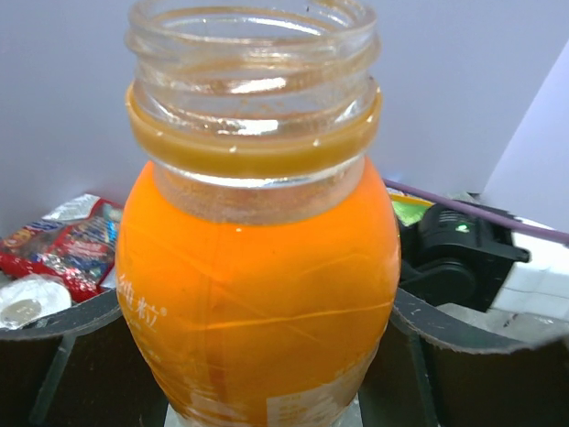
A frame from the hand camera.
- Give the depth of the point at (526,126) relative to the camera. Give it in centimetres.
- 87.7 centimetres
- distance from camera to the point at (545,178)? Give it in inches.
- 33.2 inches
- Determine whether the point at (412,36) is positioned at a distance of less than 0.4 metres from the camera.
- no
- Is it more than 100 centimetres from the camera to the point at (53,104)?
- no
